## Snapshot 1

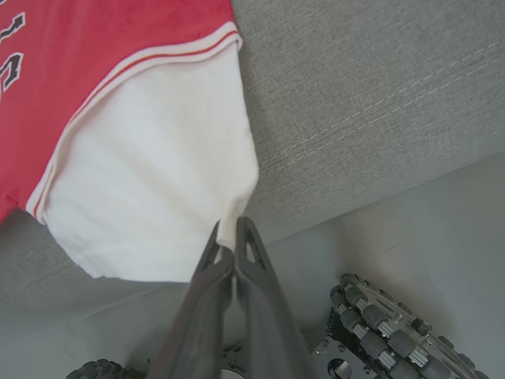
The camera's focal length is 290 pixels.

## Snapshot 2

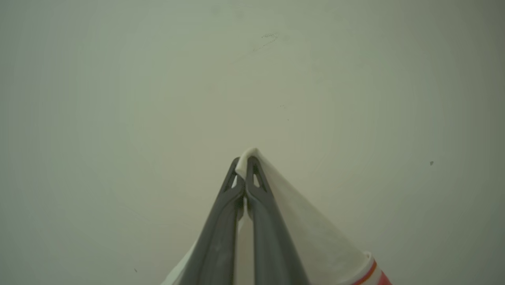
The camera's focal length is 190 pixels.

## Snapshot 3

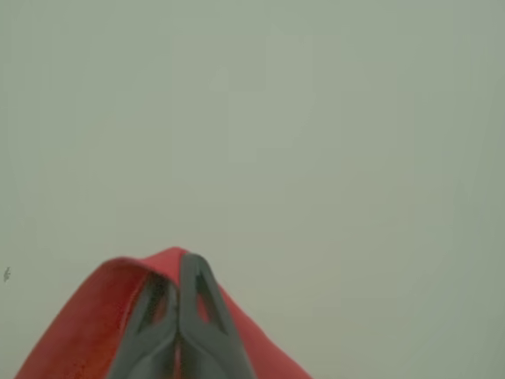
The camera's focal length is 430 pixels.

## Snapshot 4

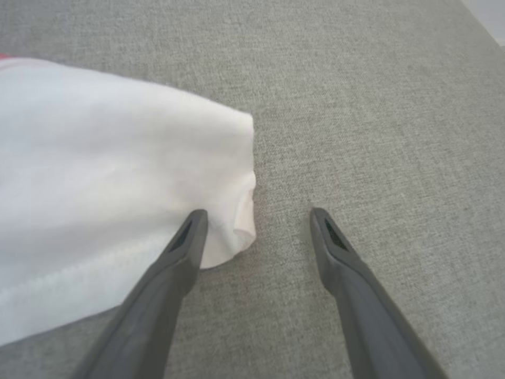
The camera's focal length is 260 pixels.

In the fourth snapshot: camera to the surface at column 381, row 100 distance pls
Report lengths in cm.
roughly 13.9 cm

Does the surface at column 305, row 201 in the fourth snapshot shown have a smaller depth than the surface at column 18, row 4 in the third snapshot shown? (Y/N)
Y

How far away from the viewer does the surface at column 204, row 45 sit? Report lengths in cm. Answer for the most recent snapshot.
roughly 14.0 cm

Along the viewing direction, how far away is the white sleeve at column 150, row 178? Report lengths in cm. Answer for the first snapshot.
roughly 15.4 cm

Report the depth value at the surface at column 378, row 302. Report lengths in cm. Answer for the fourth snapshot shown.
roughly 6.2 cm

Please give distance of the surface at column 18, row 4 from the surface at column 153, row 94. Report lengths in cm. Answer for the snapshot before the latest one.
roughly 12.9 cm

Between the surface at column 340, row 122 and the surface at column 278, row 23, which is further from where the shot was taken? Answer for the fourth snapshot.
the surface at column 278, row 23

